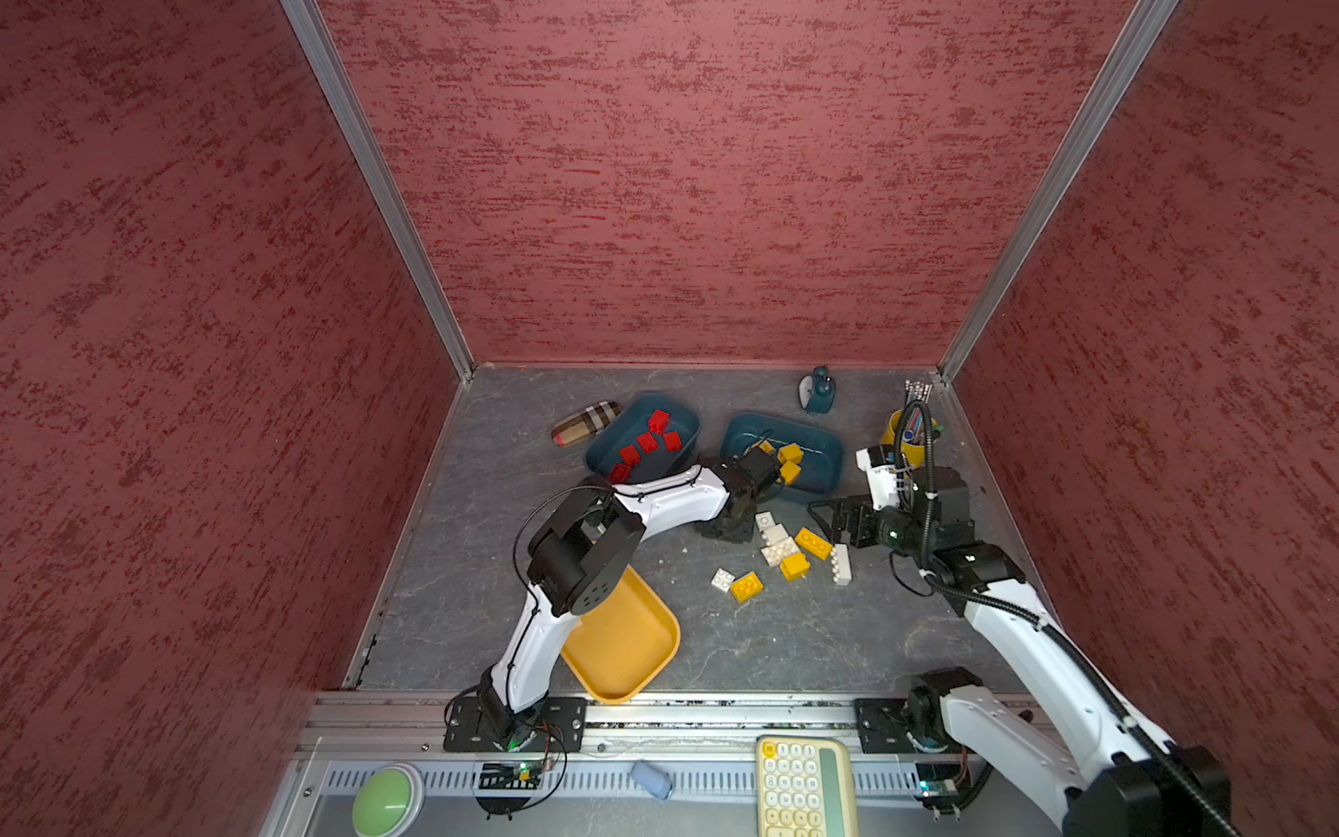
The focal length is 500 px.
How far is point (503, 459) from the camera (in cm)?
107.3
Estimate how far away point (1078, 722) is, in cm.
44.4
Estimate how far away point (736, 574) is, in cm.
90.2
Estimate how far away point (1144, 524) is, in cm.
74.7
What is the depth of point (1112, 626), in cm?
79.8
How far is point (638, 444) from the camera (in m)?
1.09
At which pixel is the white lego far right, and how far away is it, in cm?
(840, 559), 90.5 cm
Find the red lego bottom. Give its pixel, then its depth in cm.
(659, 421), 111.0 cm
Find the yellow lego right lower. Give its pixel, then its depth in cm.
(796, 566), 90.1 cm
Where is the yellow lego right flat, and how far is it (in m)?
(823, 549), 0.941 m
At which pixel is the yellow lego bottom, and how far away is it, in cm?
(745, 588), 88.8 cm
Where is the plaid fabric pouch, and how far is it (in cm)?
(567, 430), 109.1 cm
